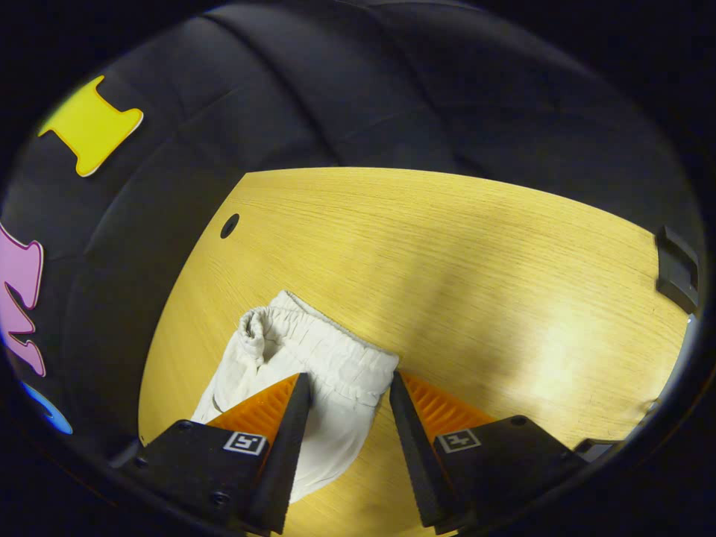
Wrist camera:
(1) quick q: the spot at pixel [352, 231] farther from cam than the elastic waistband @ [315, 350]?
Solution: yes
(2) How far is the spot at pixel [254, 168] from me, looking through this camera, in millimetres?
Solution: 478 mm
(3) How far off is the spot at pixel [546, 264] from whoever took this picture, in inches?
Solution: 5.0 in
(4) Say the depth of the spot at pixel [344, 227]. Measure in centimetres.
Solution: 22.5 cm
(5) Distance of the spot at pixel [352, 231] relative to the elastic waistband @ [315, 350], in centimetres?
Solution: 12.4 cm
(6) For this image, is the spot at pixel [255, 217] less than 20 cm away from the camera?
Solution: no
